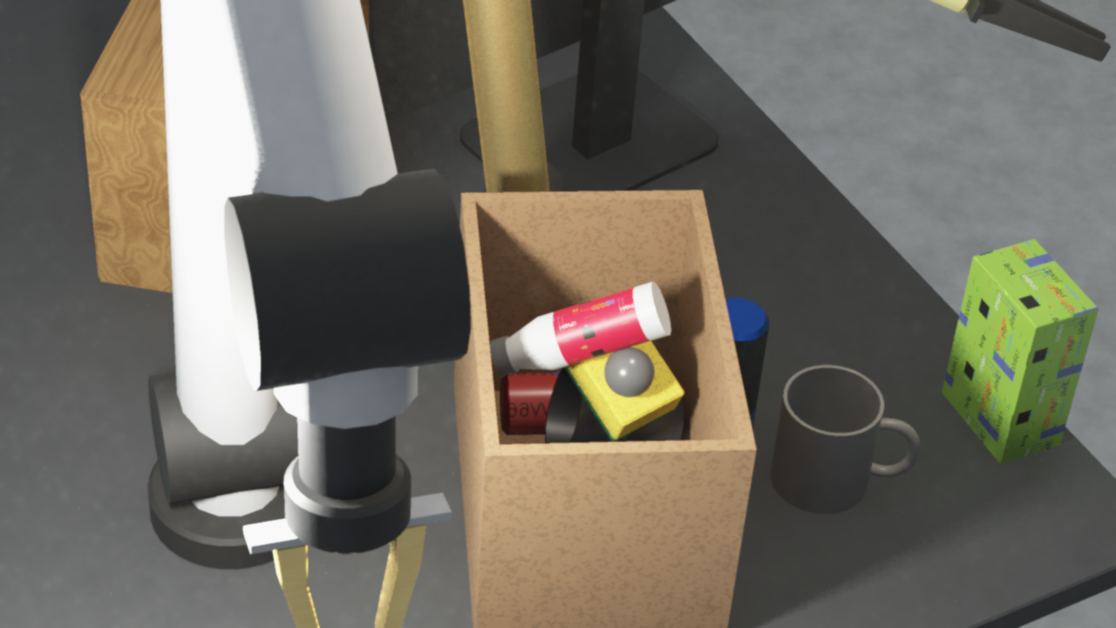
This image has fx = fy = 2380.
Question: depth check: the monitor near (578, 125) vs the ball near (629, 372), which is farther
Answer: monitor

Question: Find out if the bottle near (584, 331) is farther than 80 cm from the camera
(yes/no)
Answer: Yes

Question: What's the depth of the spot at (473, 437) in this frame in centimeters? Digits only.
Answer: 185

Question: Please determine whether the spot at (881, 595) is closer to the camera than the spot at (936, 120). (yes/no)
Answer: Yes

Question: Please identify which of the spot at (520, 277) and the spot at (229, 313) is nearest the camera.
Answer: spot at (229, 313)

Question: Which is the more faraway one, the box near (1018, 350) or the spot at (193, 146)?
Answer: box near (1018, 350)

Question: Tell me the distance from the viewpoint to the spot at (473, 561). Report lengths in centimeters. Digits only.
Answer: 187

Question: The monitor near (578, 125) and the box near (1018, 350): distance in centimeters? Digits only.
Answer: 54

